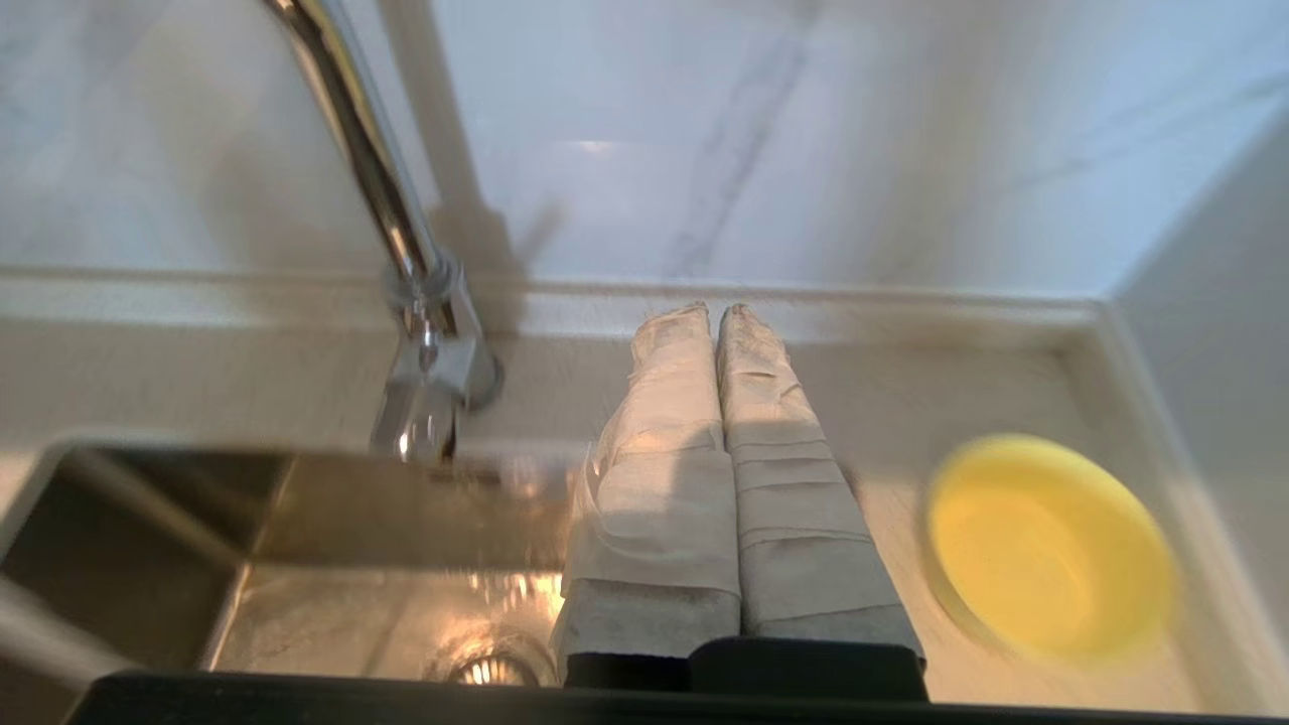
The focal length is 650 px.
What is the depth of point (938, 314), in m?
0.444
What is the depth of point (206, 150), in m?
0.371
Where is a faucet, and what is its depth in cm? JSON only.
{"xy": [445, 374], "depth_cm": 38.4}
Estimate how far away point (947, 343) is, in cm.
45.8
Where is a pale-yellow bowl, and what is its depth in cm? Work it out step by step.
Location: (1049, 562)
Opposite edges: (1038, 655), (1064, 447)
Span in the image = √((1064 − 1038)² + (655 − 447)²) = 210 px
Real span ≈ 11.5 cm
Depth = focal length × real span ÷ span in the image = 650 × 11.5 ÷ 210 = 35.6 cm
